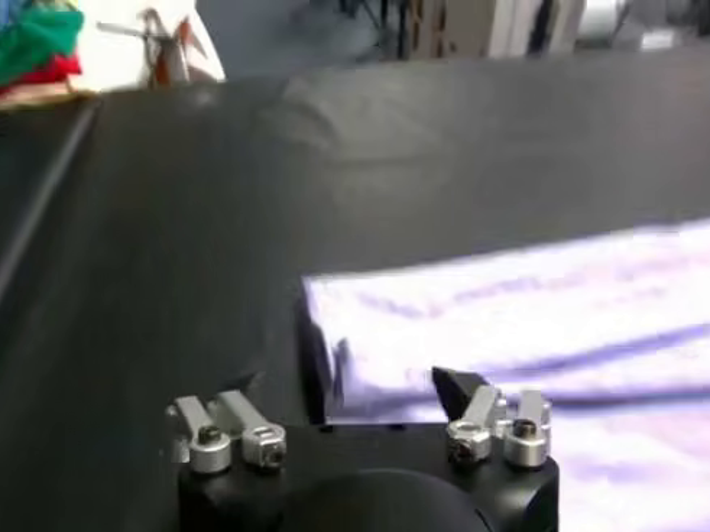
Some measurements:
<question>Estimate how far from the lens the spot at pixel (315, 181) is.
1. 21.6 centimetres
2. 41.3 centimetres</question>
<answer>2. 41.3 centimetres</answer>
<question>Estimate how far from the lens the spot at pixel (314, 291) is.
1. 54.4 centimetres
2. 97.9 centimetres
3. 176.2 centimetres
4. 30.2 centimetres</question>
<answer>4. 30.2 centimetres</answer>
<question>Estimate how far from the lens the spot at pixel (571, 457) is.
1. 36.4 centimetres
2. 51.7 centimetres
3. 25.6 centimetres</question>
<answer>3. 25.6 centimetres</answer>
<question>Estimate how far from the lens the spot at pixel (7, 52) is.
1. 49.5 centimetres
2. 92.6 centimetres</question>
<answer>1. 49.5 centimetres</answer>
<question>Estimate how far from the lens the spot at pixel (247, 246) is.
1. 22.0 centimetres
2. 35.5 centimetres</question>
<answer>2. 35.5 centimetres</answer>
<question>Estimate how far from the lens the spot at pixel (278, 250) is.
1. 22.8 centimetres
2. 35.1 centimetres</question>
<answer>2. 35.1 centimetres</answer>
